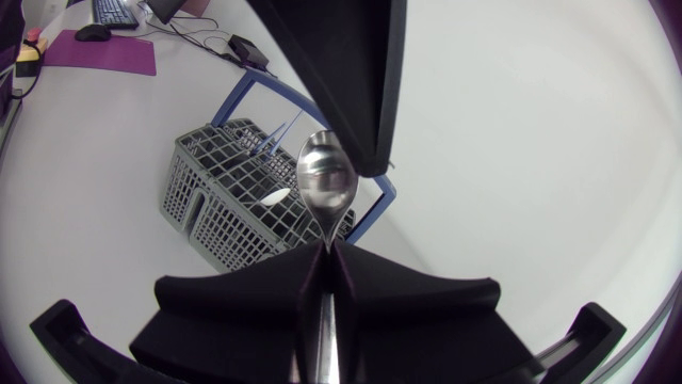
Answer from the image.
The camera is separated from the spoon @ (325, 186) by 9.8 cm.
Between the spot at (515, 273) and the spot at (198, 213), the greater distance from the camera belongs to the spot at (515, 273).
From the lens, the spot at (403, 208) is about 71.2 cm away.
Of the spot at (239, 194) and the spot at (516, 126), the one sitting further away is the spot at (516, 126).
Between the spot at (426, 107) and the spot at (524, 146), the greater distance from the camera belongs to the spot at (426, 107).
